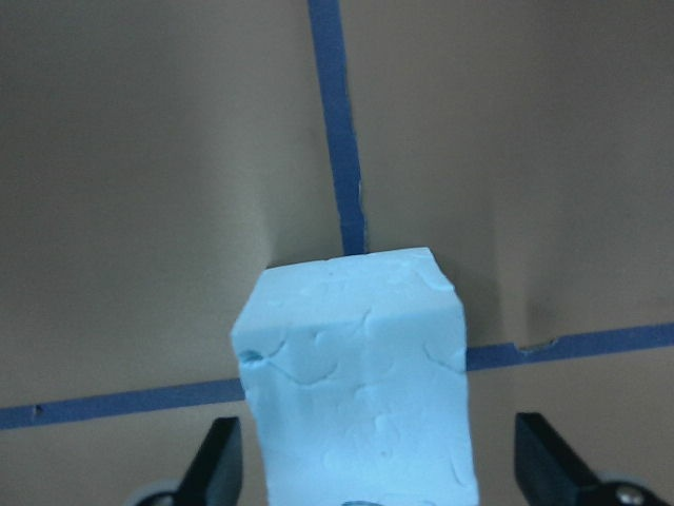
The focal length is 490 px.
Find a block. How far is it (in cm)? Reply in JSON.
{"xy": [350, 343], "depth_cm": 12.3}
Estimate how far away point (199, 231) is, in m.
0.180
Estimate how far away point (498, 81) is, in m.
0.163
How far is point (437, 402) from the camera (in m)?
0.125
